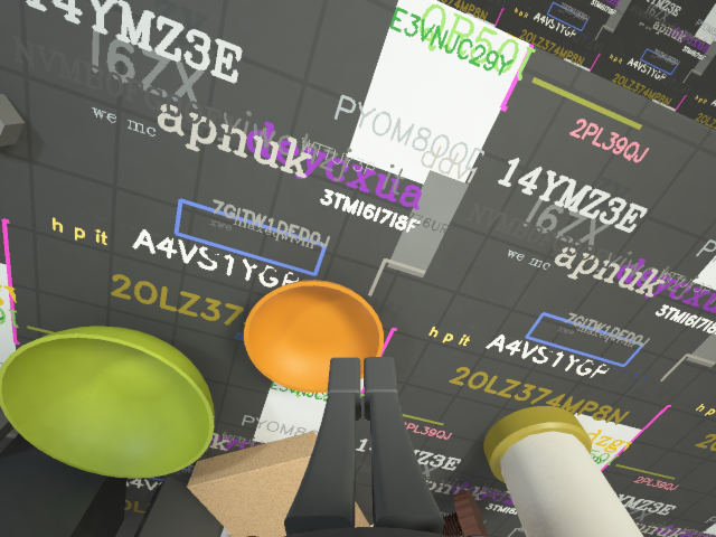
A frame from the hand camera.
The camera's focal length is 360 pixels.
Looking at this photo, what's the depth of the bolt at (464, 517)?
Maybe 33.5 cm.
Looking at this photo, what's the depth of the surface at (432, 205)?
Maybe 22.8 cm.
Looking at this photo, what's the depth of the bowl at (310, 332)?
Maybe 26.7 cm.
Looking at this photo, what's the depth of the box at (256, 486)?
Maybe 31.5 cm.
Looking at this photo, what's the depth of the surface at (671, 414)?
Maybe 32.4 cm.
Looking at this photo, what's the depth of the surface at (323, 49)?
Maybe 18.8 cm.
